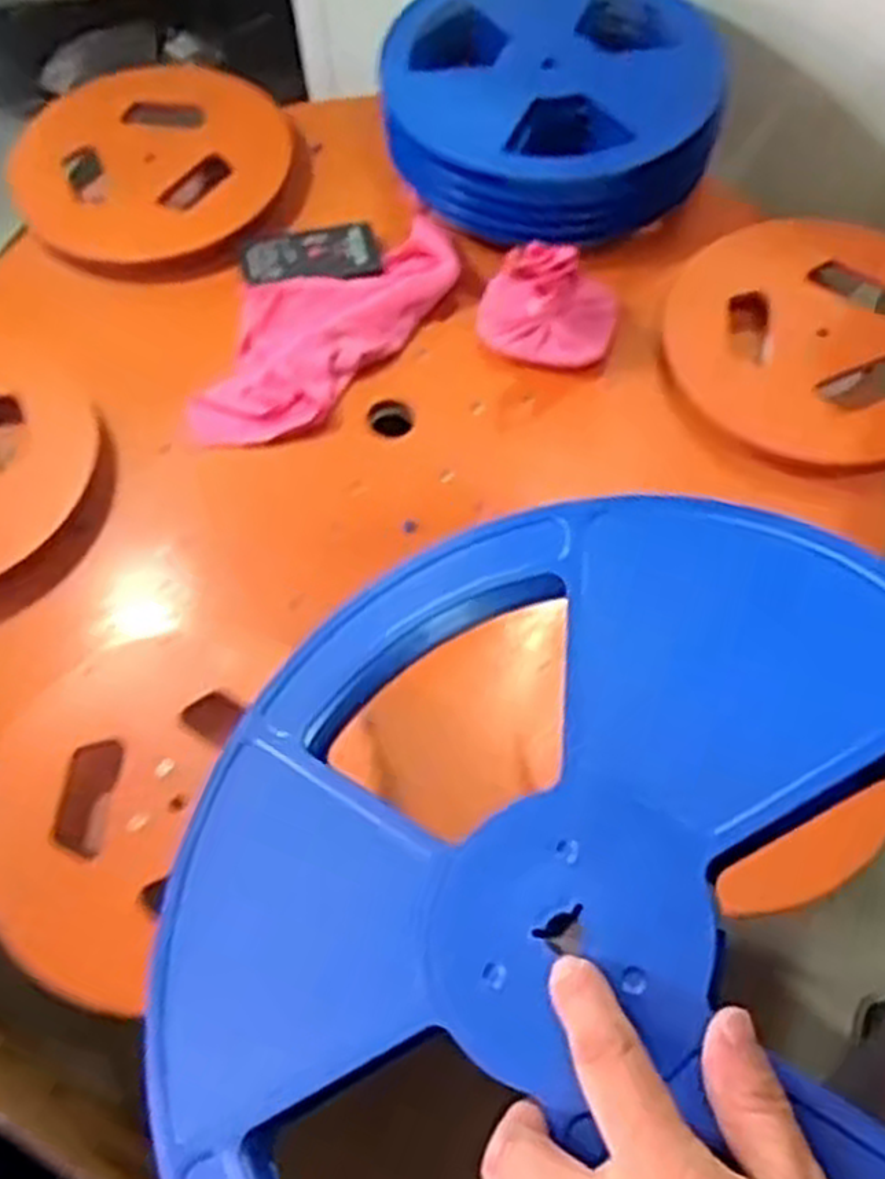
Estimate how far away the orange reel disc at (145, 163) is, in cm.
109.1
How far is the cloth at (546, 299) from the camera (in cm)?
95.9
